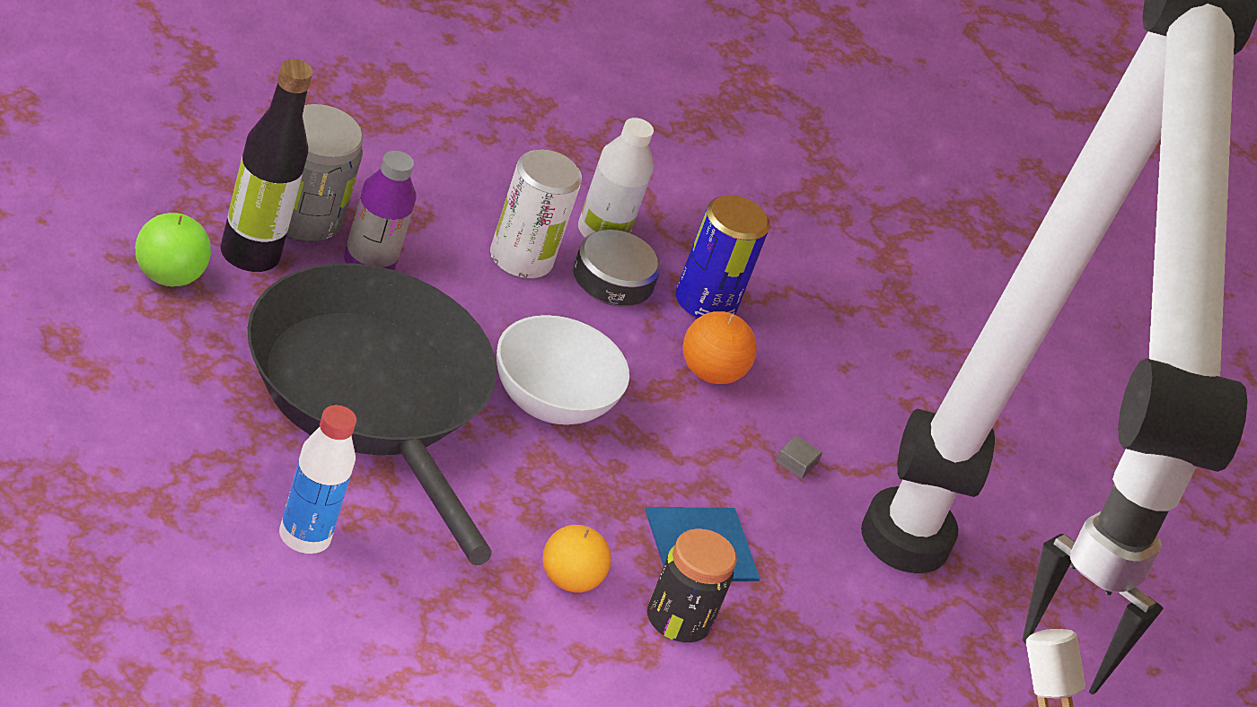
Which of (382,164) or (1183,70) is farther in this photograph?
(382,164)

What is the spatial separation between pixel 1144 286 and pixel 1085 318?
10.9cm

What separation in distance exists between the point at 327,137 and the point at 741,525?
553 millimetres

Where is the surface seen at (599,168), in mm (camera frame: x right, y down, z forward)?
(-30, -188, 3269)

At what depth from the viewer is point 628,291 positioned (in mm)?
3230

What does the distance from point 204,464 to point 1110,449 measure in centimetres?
95.0

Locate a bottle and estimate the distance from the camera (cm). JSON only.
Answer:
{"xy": [269, 176], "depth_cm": 305.8}

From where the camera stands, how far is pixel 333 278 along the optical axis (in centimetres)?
311.1

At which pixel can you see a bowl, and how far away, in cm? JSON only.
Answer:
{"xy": [560, 369], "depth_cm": 314.4}

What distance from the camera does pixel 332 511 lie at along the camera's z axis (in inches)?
112.38

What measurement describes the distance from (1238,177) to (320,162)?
1165mm

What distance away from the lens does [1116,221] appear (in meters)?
3.586

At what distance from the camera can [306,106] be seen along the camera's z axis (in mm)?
3162

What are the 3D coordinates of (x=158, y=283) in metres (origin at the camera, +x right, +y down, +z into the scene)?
(-0.449, -0.067, 3.071)

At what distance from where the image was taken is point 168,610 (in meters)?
2.788

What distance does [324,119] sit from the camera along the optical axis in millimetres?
3154

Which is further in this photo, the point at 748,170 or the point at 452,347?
the point at 748,170

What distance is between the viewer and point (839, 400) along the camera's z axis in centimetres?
323.3
